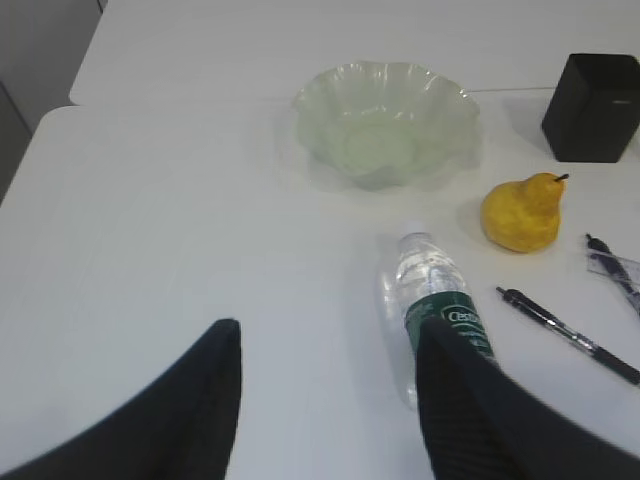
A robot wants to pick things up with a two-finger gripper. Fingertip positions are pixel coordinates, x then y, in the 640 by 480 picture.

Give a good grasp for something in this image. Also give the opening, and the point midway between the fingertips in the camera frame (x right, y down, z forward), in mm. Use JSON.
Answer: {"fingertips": [[510, 169], [562, 229]], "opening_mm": 84, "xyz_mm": [205, -25, 475]}

